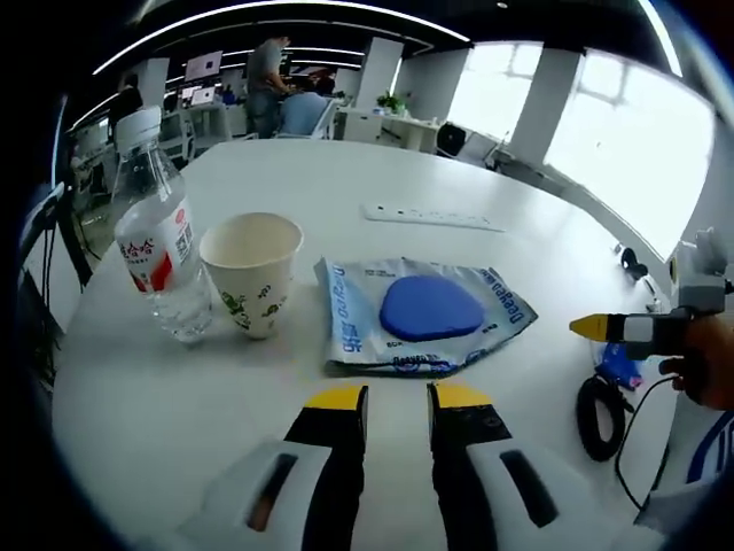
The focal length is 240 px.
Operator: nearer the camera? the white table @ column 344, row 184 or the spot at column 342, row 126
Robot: I'd say the white table @ column 344, row 184.
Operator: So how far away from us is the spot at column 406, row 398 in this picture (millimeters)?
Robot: Roughly 171 millimeters from the viewpoint.
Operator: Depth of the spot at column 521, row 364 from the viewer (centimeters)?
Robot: Close to 21.6 centimeters.
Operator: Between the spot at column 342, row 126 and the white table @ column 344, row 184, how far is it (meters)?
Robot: About 2.676 meters apart.
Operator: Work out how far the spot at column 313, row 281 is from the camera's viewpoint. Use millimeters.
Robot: Around 238 millimeters.
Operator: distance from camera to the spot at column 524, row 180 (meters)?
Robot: The depth is 2.123 meters.
